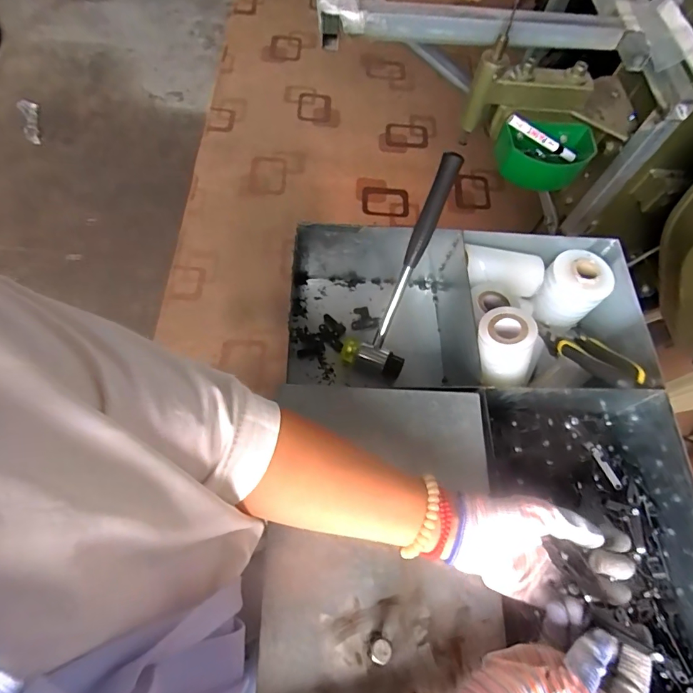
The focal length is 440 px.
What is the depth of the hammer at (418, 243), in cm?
53.8
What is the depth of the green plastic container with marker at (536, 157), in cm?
71.3
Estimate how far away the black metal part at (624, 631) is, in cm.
32.7
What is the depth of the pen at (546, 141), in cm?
71.2
